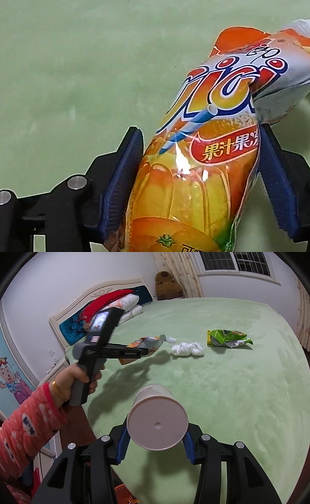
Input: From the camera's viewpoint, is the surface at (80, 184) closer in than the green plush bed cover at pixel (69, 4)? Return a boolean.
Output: True
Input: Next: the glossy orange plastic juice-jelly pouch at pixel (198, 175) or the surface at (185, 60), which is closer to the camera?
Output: glossy orange plastic juice-jelly pouch at pixel (198, 175)
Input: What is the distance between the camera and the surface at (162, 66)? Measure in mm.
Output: 205
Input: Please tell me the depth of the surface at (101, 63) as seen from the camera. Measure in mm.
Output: 225
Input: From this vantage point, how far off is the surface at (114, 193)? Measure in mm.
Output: 85
